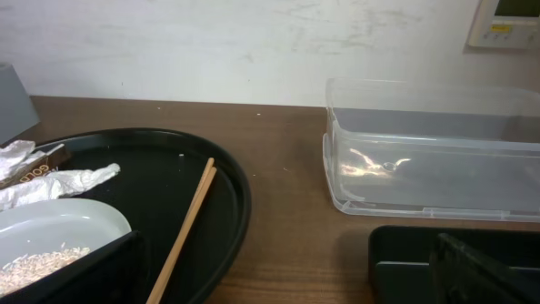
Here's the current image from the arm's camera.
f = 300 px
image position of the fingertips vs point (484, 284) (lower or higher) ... Higher.
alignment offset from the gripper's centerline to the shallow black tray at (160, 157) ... 189 mm to the left / 131 mm down.
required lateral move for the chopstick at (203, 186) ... Left.
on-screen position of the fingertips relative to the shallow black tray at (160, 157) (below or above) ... Below.
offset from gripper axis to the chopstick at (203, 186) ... 106 mm to the left / 131 mm down.
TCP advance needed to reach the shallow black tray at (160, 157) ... 307 mm.
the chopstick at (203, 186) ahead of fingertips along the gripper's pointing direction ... 232 mm.
